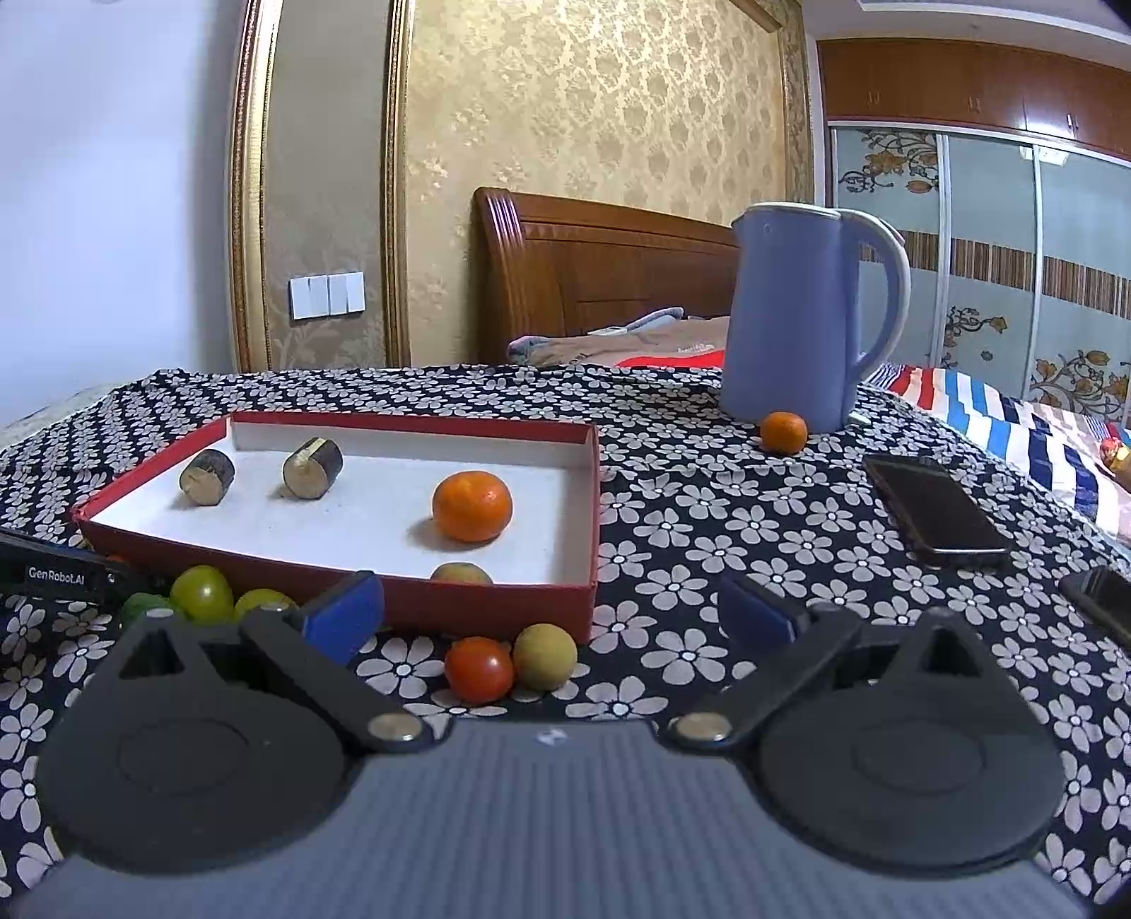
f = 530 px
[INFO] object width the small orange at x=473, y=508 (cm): 4
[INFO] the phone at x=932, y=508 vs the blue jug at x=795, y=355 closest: phone
